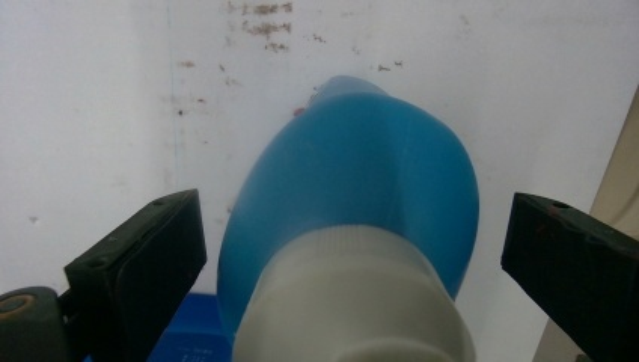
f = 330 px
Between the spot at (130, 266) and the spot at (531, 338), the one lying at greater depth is the spot at (531, 338).
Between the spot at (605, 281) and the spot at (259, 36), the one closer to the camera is the spot at (605, 281).
